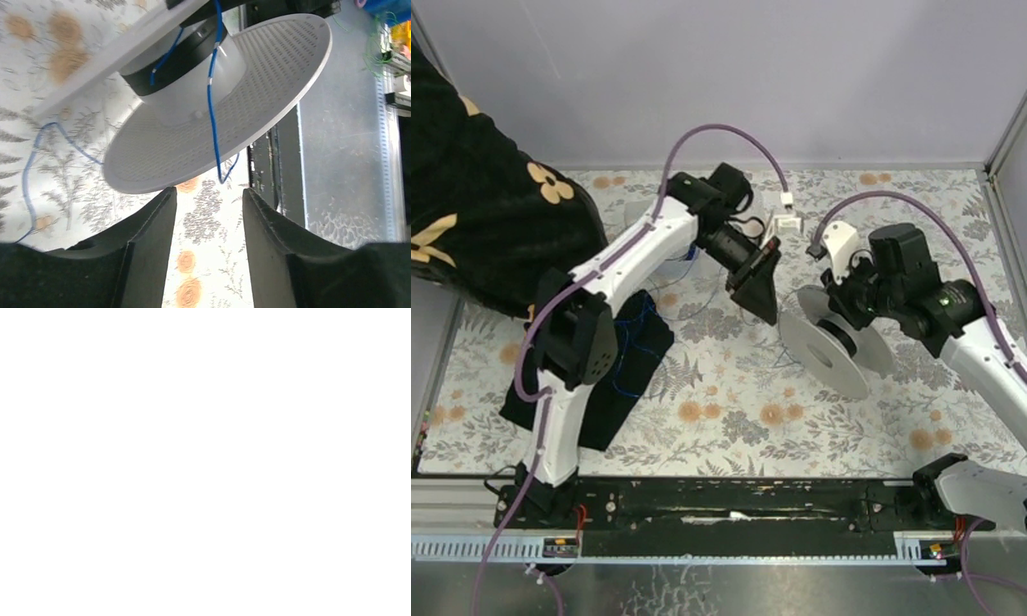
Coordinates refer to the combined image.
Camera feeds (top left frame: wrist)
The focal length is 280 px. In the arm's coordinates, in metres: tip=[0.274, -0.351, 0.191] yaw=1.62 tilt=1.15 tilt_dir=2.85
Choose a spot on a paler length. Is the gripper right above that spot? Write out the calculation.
Paler length: pixel (25, 178)
Spot straight below the gripper: (110, 196)
Offset right in the picture ≈ -0.078 m
Offset up in the picture ≈ 0.016 m
Picture right, in the arm's axes = (cos(yaw), sin(yaw)) = (cos(1.62), sin(1.62)) = (-0.049, 0.999)
Picture up, in the arm's axes = (-sin(yaw), cos(yaw)) = (-0.999, -0.049)
Move = offset right * picture right + offset up * picture up = -0.078 * (-0.049, 0.999) + 0.016 * (-0.999, -0.049) = (-0.012, -0.079) m
Goal = tip + move = (0.274, -0.351) + (-0.012, -0.079) = (0.262, -0.430) m
Distance to move = sqrt((-0.012)^2 + (-0.079)^2) = 0.080 m
Lined up (within 0.02 m)? 0.080 >= 0.02, so no
